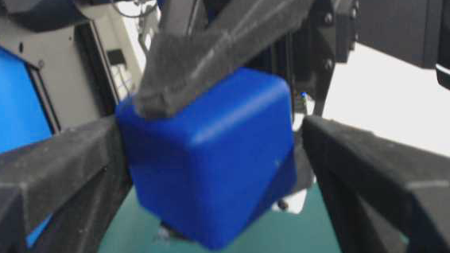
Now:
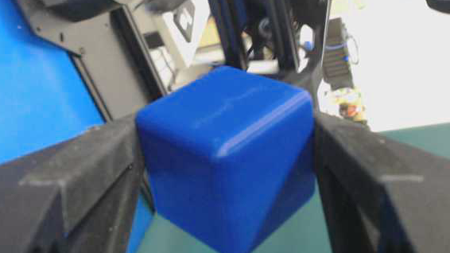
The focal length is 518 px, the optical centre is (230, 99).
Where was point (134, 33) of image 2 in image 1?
[98, 49]
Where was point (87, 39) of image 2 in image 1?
[48, 52]
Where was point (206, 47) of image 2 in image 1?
hidden
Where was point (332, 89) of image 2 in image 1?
hidden
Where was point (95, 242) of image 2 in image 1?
on the gripper
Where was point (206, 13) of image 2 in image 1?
hidden
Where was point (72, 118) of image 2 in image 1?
[23, 134]
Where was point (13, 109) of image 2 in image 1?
out of view
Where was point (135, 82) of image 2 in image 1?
[93, 100]
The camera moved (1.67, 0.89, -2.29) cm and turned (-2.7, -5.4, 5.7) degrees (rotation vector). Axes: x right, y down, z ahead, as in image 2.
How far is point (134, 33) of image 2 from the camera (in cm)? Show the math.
Match in image 1: (98, 49)
Lens distortion: small
Corrected for the turn = (98, 49) rotated by (2.7, 5.4, -5.7) degrees = (143, 36)
Parallax in x = 143 - 134 = 9 px, too small to triangulate
Depth by eye ≈ 76.5 cm
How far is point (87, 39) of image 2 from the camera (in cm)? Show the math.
Match in image 1: (48, 52)
Lens distortion: small
Corrected for the turn = (48, 52) rotated by (2.7, 5.4, -5.7) degrees = (96, 45)
Parallax in x = 96 - 87 = 9 px, too small to triangulate
Depth by eye ≈ 64.0 cm
